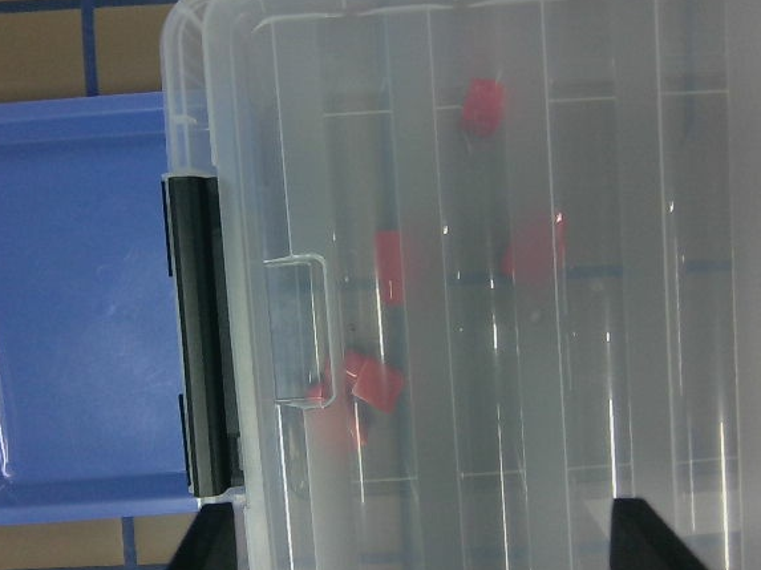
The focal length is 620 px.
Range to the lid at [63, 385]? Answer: 50.9 centimetres
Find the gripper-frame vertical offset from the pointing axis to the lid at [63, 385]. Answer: down by 5.9 centimetres
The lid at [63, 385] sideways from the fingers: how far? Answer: left by 27.0 centimetres
